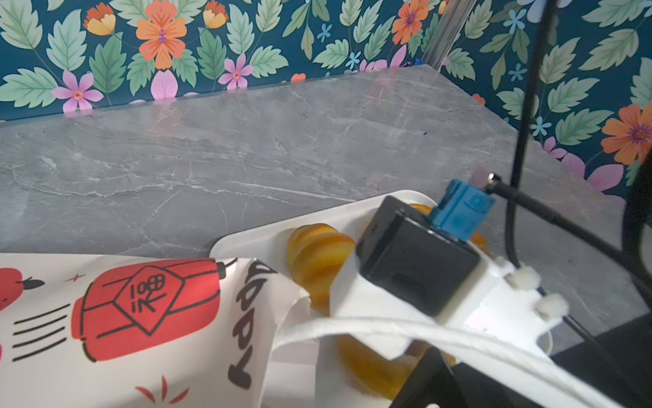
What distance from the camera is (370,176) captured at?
52.0 centimetres

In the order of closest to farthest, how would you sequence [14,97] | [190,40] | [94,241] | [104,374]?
[104,374] < [94,241] < [14,97] < [190,40]

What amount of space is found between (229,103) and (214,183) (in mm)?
171

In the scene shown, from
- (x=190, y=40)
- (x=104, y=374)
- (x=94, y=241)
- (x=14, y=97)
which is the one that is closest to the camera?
(x=104, y=374)

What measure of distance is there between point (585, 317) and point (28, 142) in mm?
663

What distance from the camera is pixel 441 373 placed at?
0.180 meters

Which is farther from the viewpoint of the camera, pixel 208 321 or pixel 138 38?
pixel 138 38

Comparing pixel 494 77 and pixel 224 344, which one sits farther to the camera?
pixel 494 77

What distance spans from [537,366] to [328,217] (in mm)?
317

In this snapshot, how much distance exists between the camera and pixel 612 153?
70.4 cm

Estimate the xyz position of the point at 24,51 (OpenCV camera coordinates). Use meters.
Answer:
(-0.359, -0.173, 0.380)

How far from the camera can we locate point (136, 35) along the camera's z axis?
45.6 cm

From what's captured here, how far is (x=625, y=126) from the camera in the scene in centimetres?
68.5

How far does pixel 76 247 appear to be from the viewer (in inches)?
11.99

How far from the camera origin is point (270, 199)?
0.430 meters

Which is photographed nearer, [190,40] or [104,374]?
[104,374]

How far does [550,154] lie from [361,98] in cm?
36.9

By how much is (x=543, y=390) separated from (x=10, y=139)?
1.690 ft

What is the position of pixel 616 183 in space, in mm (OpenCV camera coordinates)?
(458, -25, 707)

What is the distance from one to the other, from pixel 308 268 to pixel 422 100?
484 millimetres

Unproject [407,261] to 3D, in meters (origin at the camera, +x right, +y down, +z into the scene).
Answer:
(0.024, 0.018, 0.122)

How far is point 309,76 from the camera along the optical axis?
27.42 inches

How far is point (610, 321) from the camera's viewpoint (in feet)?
1.527
